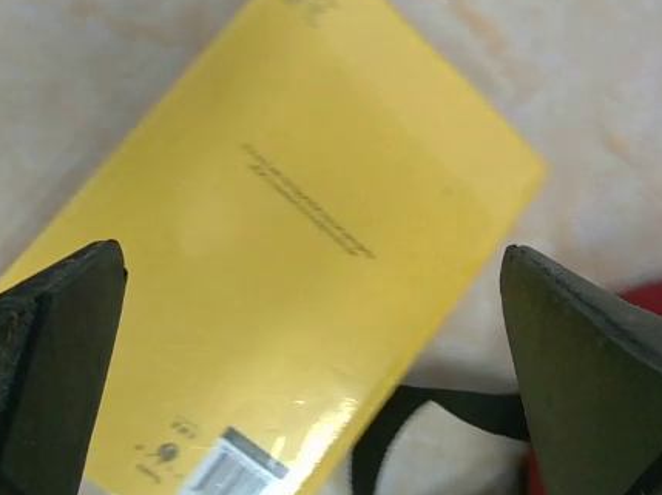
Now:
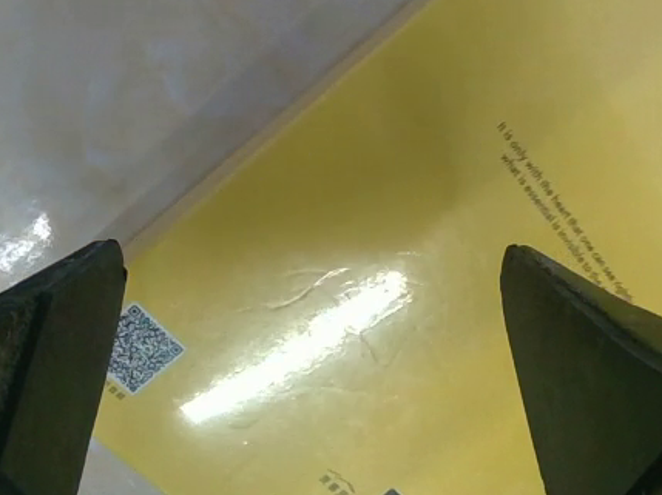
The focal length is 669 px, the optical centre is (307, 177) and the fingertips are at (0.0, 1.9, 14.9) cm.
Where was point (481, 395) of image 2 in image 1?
[283, 342]
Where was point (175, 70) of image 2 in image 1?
[26, 144]
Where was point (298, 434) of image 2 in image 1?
[146, 388]
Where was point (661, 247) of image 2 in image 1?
[381, 213]
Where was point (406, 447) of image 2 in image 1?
[233, 390]
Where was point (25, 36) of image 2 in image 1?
out of view
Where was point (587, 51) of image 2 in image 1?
[292, 91]
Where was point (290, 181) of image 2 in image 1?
[113, 200]
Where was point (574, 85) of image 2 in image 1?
[290, 113]
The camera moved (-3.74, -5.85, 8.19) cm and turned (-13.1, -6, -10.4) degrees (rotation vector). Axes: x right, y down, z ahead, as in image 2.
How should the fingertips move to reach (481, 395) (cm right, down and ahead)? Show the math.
Same point in image 1: (283, 342)
Lens distortion: small
With the camera's turn undone = (283, 342) rotated by (13.1, 6, 10.4) degrees = (338, 186)
Shift in y = 186 - 395 = -209 px
Pixels from centre = 186 - 177 = 9 px
Depth = (focal length * move down - pixels from centre * move ahead) / shift = (669 * (-5.85) - 9 * 8.19) / (-209) = (-3913.65 - 73.71) / (-209) = -3987.36 / (-209) = 19.1 cm
Right of the camera = (x - centre x) * depth / focal length = (481 - 307) * 19.1 / 669 = 5.0 cm
Down from the camera = (y - centre y) * depth / focal length = (395 - 177) * 19.1 / 669 = 6.2 cm
From the fingertips = (right, down, depth) - fingertips = (5.0, 6.2, 19.1) - (0.0, 1.9, 14.9) = (5.0, 4.3, 4.2) cm
Would closing now pinch that exact spot? no
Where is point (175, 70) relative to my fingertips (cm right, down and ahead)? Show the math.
Same point in image 1: (26, 144)
Lens distortion: small
With the camera's turn undone = (26, 144) rotated by (13.1, 6, 10.4) degrees = (119, -54)
Shift in y = -54 - 70 = -124 px
Pixels from centre = -54 - 177 = -231 px
Depth = (focal length * move down - pixels from centre * move ahead) / shift = (669 * (-5.85) - (-231) * 8.19) / (-124) = (-3913.65 - (-1891.89)) / (-124) = -2021.76 / (-124) = 16.3 cm
Right of the camera = (x - centre x) * depth / focal length = (175 - 307) * 16.3 / 669 = -3.2 cm
Down from the camera = (y - centre y) * depth / focal length = (70 - 177) * 16.3 / 669 = -2.6 cm
From the fingertips = (right, down, depth) - fingertips = (-3.2, -2.6, 16.3) - (0.0, 1.9, 14.9) = (-3.2, -4.5, 1.4) cm
Would closing now pinch that exact spot? no
